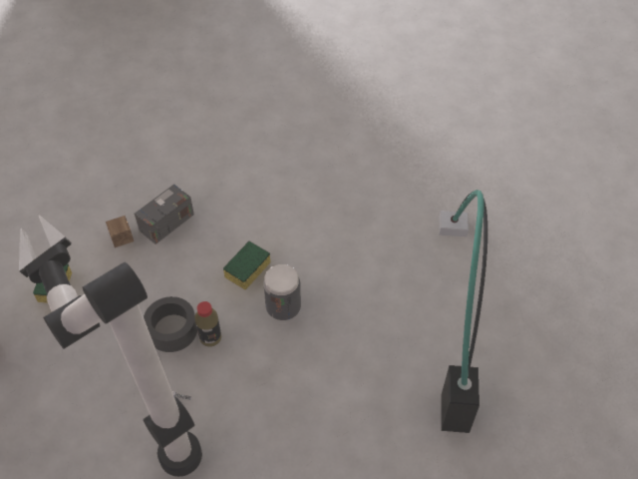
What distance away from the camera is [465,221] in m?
1.885

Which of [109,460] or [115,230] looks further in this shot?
[115,230]

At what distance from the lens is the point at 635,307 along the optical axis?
177.6 cm

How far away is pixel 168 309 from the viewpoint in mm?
1748

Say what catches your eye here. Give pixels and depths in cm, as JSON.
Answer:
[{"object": "sponge", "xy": [246, 264], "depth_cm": 180.1}, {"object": "block", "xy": [120, 231], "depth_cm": 184.6}]

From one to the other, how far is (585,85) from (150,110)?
1.181 metres

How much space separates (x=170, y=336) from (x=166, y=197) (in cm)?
36.4

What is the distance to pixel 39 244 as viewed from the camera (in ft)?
6.169

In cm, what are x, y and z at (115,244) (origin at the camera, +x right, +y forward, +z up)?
(-47.1, 186.6, -1.3)

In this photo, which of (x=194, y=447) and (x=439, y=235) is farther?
(x=439, y=235)

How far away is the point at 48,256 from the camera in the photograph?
143.4 cm

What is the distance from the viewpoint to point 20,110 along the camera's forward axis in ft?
7.044

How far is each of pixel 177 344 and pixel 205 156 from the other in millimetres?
559

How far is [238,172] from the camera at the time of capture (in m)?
2.015

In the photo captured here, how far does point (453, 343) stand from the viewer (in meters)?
1.723

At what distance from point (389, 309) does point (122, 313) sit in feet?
2.492

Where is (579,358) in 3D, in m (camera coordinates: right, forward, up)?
(0.549, 1.701, -0.251)

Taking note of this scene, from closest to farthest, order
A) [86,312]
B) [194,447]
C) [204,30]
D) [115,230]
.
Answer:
1. [86,312]
2. [194,447]
3. [115,230]
4. [204,30]
